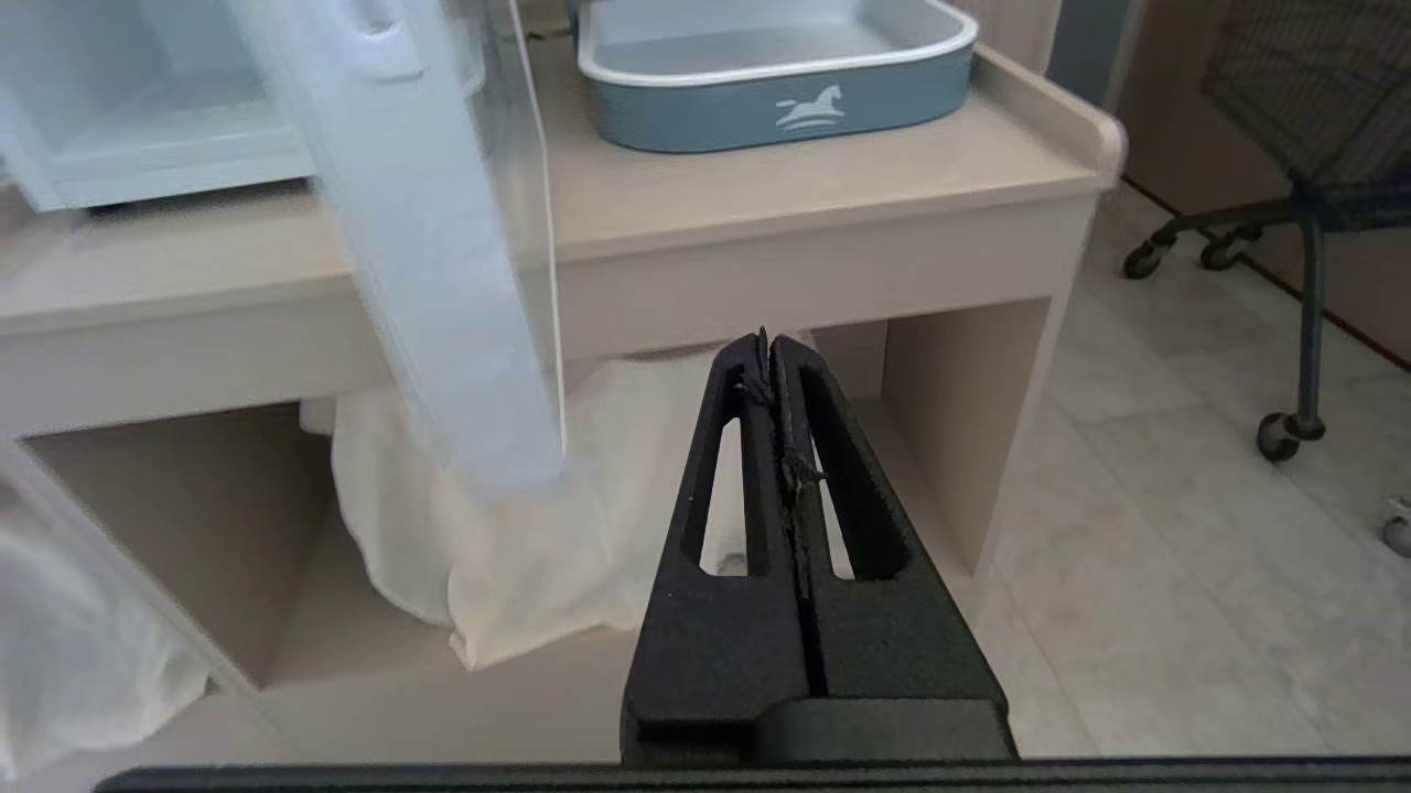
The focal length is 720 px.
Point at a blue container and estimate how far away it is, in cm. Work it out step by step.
Location: (712, 86)
Endpoints: (585, 76), (968, 76)
Size in pixels = 968 − 585 = 383 px
Physical size ≈ 31.3 cm
Depth = focal length × physical size ÷ size in pixels = 720 × 31.3 ÷ 383 = 58.8 cm
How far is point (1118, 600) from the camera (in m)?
1.21
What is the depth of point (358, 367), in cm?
52.5
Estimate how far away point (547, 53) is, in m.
0.81
